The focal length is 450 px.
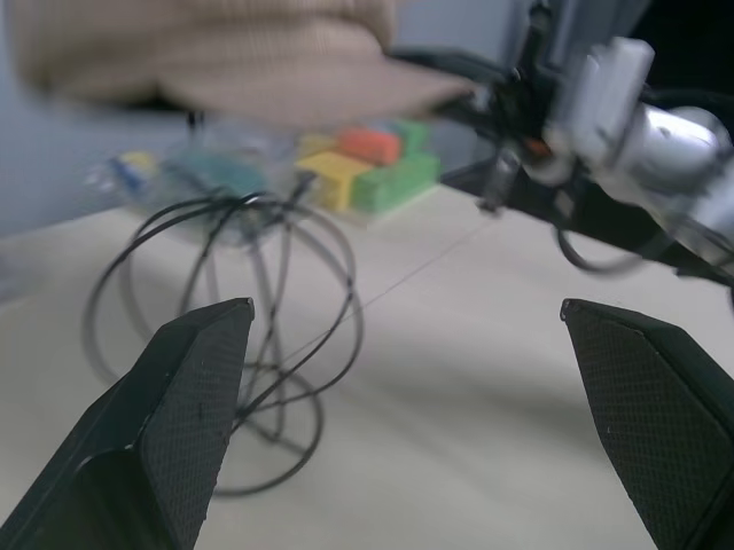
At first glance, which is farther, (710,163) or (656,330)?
(710,163)

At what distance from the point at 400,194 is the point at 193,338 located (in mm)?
672

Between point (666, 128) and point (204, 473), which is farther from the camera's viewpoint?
point (666, 128)

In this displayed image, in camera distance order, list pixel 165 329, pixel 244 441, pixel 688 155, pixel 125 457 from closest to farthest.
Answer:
1. pixel 125 457
2. pixel 165 329
3. pixel 688 155
4. pixel 244 441

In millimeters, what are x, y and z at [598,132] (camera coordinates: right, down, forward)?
(113, -71, 220)

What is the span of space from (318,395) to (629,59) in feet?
1.01

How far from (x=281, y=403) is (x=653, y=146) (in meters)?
0.31

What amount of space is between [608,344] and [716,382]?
2.1cm

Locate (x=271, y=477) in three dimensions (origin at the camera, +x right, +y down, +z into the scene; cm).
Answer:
(-6.7, 14.1, 31.6)

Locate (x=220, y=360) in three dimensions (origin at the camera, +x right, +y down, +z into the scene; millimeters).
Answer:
(-27, 15, 83)

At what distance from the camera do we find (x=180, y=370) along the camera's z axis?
66 millimetres

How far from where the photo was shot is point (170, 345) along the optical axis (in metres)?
0.07

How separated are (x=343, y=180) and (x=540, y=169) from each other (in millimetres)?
426

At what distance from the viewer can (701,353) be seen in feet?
0.23

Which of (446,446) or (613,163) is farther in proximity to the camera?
(446,446)

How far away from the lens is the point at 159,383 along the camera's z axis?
0.06 meters

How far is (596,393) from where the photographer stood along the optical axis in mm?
89

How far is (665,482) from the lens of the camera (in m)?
0.07

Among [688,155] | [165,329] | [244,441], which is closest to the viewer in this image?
[165,329]

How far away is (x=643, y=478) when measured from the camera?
7.4cm

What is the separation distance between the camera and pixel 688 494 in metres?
0.06

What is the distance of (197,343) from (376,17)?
9.05 inches

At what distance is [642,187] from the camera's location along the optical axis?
249mm
